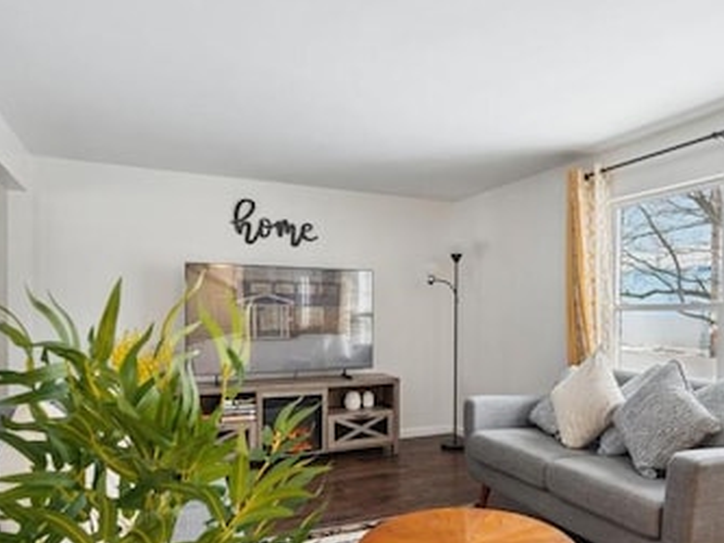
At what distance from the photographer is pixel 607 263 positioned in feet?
11.7

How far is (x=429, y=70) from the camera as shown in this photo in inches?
103

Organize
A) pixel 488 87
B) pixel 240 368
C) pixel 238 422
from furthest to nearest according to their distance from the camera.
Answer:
1. pixel 238 422
2. pixel 488 87
3. pixel 240 368

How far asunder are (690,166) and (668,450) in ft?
5.71

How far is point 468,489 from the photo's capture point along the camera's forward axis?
3456 millimetres

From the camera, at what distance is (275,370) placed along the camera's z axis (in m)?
4.54

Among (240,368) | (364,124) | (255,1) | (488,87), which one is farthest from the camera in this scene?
(364,124)

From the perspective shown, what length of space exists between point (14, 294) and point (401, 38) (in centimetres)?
311

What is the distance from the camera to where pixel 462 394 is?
518 centimetres

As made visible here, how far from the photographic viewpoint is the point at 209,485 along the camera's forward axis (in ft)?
1.95

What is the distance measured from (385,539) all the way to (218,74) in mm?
2162

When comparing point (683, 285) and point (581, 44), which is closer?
point (581, 44)

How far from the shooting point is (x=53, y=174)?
436 cm

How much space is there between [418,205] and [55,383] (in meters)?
4.84

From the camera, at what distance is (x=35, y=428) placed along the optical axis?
574mm

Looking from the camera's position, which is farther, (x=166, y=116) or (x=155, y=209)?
(x=155, y=209)

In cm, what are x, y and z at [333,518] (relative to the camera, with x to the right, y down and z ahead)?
(-14, 138, 304)

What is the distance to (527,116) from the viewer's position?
3133 mm

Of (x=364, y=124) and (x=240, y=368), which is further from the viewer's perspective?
(x=364, y=124)

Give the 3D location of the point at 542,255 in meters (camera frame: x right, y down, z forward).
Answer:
(1.40, -0.11, 4.23)

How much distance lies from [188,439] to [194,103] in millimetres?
2860

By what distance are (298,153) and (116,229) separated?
152 centimetres

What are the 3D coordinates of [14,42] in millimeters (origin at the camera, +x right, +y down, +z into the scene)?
(-1358, -890, 2585)
